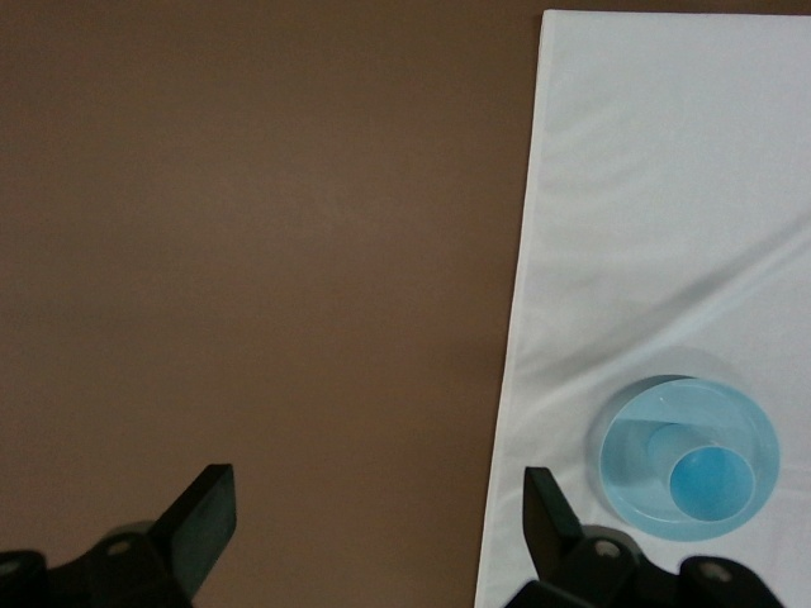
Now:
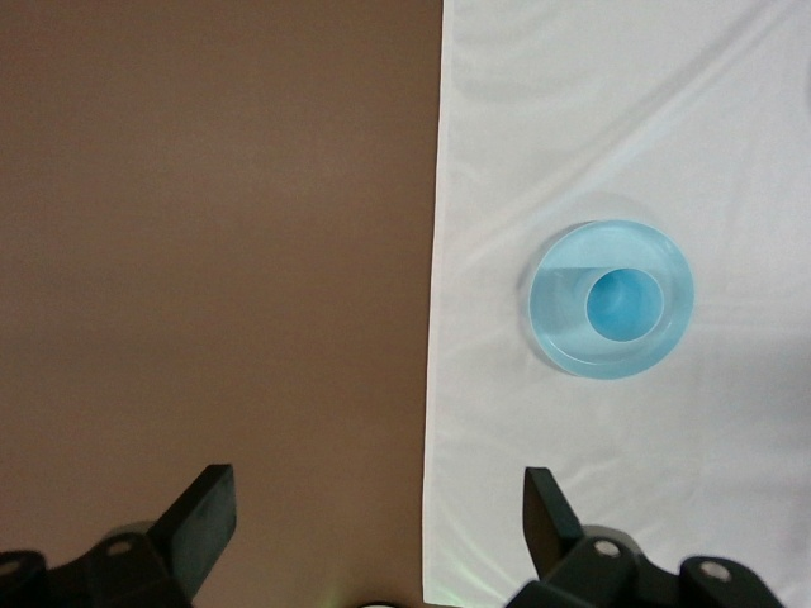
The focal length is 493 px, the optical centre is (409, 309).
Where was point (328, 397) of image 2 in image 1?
[380, 529]
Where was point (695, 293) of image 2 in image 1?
[779, 456]
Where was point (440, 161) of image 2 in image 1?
[515, 304]
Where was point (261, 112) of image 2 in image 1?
[335, 242]
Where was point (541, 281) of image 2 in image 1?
[614, 433]
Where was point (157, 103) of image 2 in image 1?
[231, 226]
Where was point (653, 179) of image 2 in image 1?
[739, 337]
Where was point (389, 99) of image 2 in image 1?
[467, 239]
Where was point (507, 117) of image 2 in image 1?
[589, 265]
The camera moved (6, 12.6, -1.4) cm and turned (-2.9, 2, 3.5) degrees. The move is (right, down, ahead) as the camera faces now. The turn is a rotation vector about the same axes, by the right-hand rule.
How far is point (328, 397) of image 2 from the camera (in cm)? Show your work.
In image 1: (380, 529)
Lens distortion: small
With the camera's turn undone = (380, 529) rotated by (2.9, -2, -3.5) degrees = (376, 502)
Parallax in y = 502 - 397 = 105 px
Pixels from centre = 502 - 309 = 193 px
Depth = (focal length * move down - pixels from centre * move ahead) / parallax = (493 * 12.6 - 193 * (-1.4)) / 105 = (6211.8 - (-270.2)) / 105 = 6482 / 105 = 61.7 cm
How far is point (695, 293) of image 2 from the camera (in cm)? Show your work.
In image 1: (779, 456)
Lens distortion: small
With the camera's turn undone = (779, 456) rotated by (2.9, -2, -3.5) degrees = (756, 405)
Parallax in y = 405 - 293 = 112 px
Pixels from centre = 405 - 309 = 96 px
Depth = (focal length * move down - pixels from centre * move ahead) / parallax = (493 * 12.6 - 96 * (-1.4)) / 112 = (6211.8 - (-134.4)) / 112 = 6346.2 / 112 = 56.7 cm
